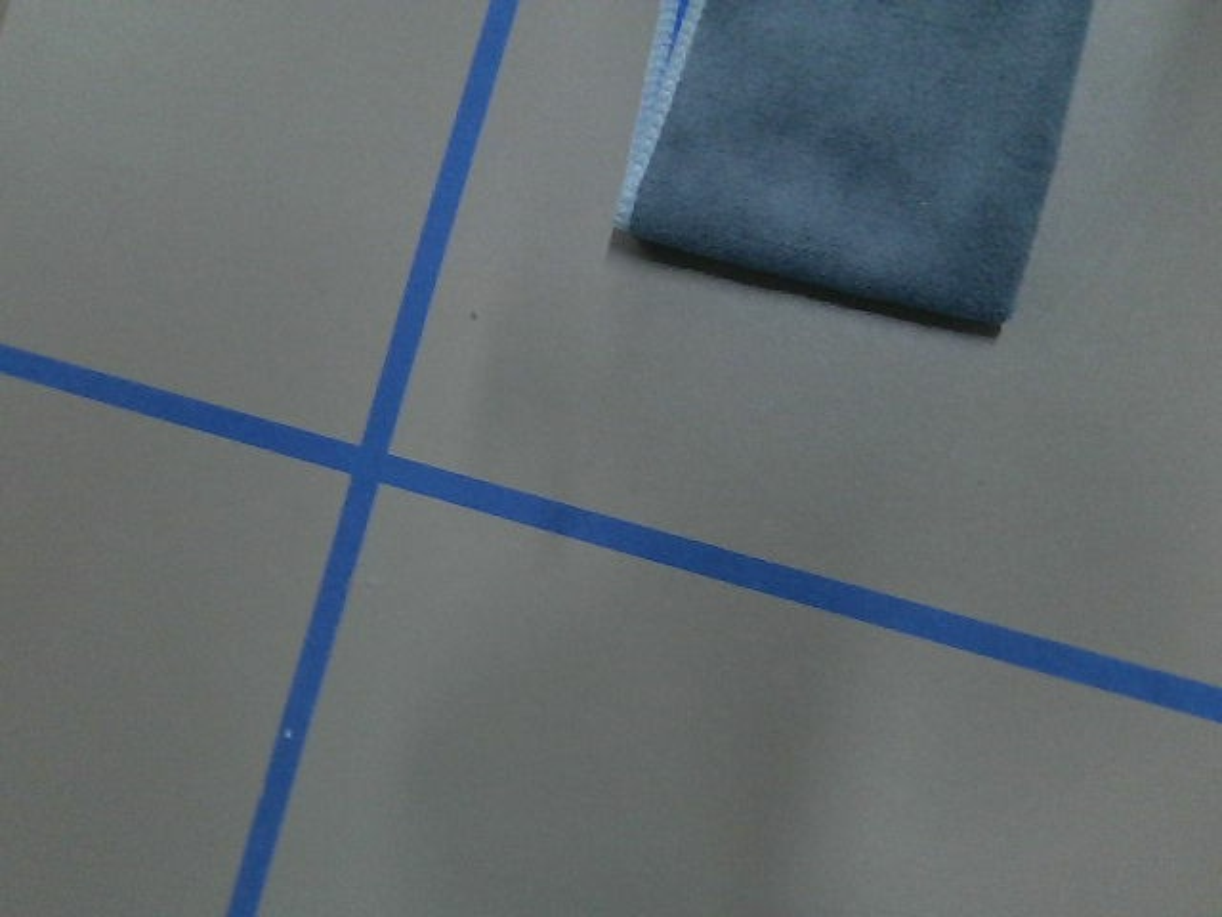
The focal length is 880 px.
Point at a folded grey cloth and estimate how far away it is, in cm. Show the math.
Pixel: (858, 136)
Edge pixels: (646, 75), (1053, 170)
Apparent span = sqrt((1053 - 646)^2 + (170 - 75)^2) = 418 px
True span ≈ 12.8 cm
Distance = focal length * true span / apparent span = 880 * 12.8 / 418 = 26.9 cm
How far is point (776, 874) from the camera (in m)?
0.267
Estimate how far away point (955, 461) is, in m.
0.269
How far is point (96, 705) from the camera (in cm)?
30.0
